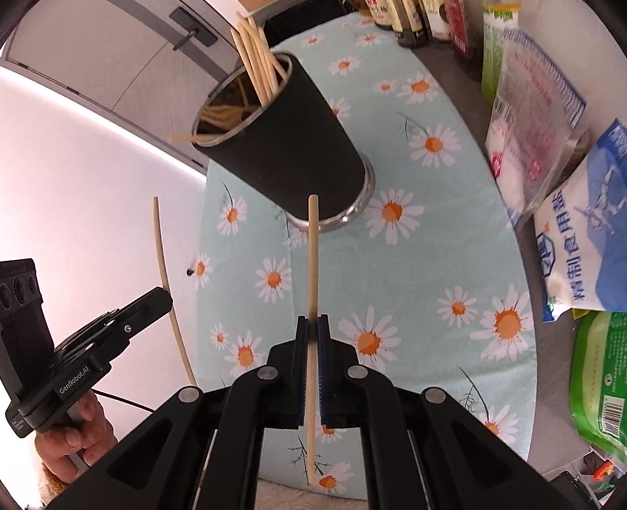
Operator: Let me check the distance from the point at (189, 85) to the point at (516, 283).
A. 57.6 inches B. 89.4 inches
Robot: A
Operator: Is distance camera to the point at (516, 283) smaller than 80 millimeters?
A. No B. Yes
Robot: A
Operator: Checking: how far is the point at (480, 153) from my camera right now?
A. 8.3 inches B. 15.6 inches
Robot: A
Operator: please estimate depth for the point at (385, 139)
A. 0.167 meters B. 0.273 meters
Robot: B
